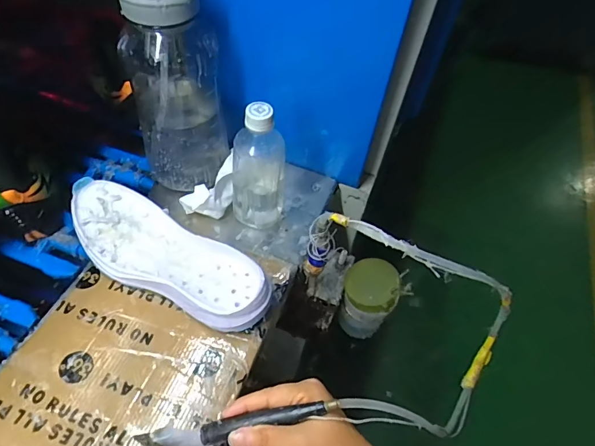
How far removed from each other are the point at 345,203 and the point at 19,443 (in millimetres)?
513

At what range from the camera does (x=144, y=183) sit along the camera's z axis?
25.19 inches

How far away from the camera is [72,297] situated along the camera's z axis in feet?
1.536

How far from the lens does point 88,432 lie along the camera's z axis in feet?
1.274

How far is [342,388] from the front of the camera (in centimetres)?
128.8

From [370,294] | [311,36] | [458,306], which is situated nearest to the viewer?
[311,36]

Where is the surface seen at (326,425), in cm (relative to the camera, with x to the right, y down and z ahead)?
(2.2, 15.4, 31.1)

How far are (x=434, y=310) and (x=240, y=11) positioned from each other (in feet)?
3.828

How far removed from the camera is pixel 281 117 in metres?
0.591

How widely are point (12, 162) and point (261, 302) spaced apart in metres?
0.372

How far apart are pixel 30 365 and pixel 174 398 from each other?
0.158m

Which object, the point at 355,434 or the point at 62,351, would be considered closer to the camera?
the point at 355,434

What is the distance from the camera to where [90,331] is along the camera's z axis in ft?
1.466

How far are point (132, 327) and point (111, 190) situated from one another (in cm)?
18.5

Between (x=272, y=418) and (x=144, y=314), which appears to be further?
(x=144, y=314)

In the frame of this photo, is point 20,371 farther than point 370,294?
No

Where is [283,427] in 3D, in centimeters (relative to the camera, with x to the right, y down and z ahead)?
(-1.1, 15.5, 30.8)

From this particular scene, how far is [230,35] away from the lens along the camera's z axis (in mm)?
513

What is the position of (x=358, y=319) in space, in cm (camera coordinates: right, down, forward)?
(8.9, 14.0, 59.7)

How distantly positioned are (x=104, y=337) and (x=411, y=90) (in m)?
0.546

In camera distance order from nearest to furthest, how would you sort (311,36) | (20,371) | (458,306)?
(20,371)
(311,36)
(458,306)

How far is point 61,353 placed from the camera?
1.415ft

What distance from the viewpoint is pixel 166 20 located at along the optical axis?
412 millimetres
